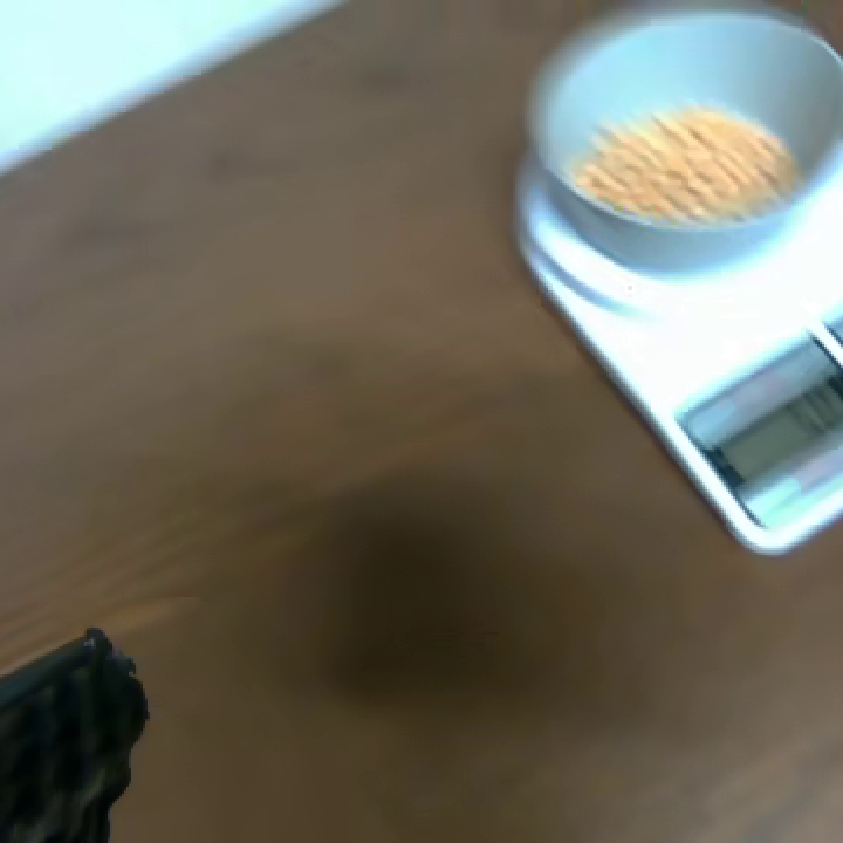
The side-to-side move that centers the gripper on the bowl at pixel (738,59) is 98 millimeters right.
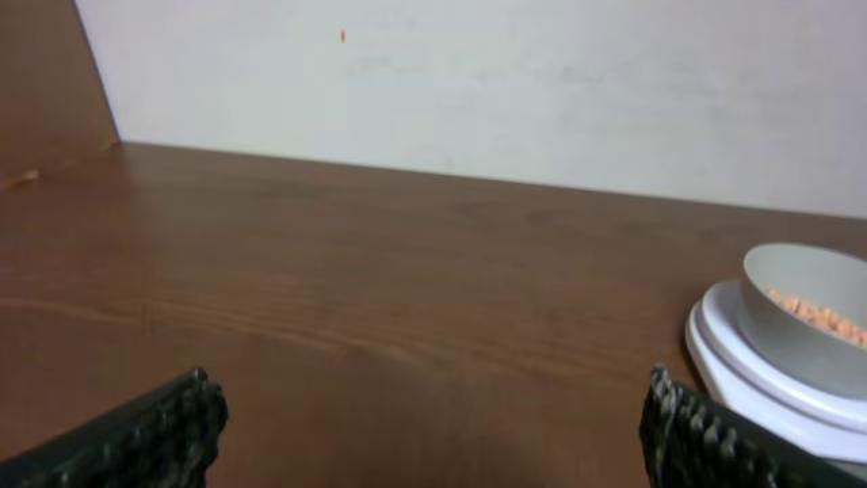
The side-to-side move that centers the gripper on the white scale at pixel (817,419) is 231 millimeters right.
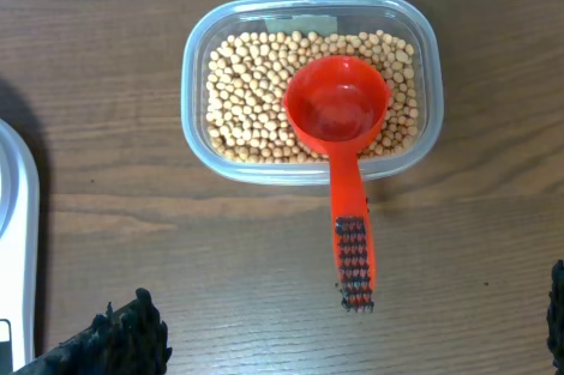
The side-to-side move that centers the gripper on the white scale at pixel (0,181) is 237 millimeters left.
